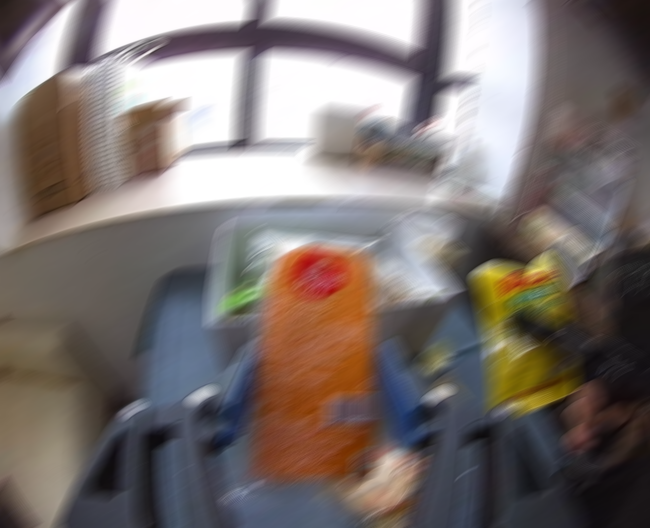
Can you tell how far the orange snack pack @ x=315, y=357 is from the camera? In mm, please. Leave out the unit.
110
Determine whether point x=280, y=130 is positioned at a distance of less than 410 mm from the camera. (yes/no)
No
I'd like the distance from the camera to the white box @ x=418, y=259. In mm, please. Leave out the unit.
364
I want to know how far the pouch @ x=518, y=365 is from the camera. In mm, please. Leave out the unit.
138
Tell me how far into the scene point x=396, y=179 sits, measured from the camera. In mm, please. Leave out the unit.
669
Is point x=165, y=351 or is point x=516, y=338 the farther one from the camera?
point x=165, y=351
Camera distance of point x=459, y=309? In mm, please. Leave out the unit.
449
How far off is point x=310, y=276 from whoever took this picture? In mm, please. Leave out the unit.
131
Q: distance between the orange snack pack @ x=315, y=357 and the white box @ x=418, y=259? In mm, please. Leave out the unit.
304
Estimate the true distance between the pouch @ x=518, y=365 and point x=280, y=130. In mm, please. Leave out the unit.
1006
